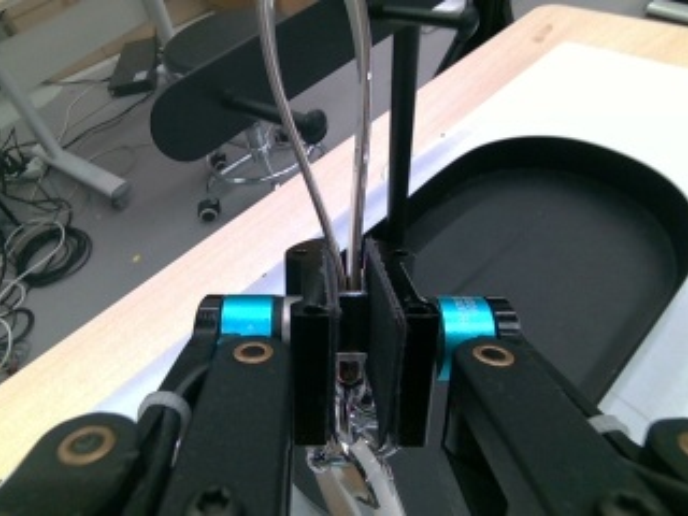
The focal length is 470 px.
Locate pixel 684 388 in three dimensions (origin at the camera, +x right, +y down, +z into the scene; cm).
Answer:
(17.2, 6.6, 25.2)

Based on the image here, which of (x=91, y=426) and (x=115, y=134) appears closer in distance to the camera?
(x=91, y=426)

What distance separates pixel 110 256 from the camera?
1.29m

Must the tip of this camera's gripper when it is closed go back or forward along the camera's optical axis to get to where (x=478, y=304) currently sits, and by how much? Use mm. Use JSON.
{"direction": "back", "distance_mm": 31}

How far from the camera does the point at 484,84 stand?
0.47 meters

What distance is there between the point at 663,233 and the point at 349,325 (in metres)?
0.30

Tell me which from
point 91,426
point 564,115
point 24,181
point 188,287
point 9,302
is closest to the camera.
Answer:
point 91,426

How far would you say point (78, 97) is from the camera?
1.97m

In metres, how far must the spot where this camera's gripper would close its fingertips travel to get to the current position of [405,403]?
0.04

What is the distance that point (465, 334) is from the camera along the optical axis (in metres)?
0.08

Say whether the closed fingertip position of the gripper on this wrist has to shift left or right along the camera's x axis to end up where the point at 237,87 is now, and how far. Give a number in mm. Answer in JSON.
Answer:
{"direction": "left", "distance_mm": 31}

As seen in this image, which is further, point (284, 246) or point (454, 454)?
point (284, 246)

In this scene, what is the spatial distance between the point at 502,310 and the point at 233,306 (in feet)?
0.15

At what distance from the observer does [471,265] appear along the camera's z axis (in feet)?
1.03

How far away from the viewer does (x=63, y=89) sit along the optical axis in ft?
6.72

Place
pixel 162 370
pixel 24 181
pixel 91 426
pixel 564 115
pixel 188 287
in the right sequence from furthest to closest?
pixel 24 181 > pixel 564 115 > pixel 188 287 > pixel 162 370 > pixel 91 426

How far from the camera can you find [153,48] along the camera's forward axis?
2063 mm

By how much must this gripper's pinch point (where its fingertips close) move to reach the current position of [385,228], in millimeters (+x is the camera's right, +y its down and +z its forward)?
(27, -26, 187)

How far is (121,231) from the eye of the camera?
1.36 m

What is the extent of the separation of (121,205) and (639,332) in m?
1.47

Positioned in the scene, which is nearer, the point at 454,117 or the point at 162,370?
the point at 162,370

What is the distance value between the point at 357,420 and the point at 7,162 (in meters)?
2.01

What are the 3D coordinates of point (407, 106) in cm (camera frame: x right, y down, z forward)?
(3.0, -7.2, 22.7)

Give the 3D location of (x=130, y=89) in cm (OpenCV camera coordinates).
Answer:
(-91.2, -72.1, 191.0)

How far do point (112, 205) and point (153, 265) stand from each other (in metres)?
0.34

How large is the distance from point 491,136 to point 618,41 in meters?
0.21

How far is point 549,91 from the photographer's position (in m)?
0.44
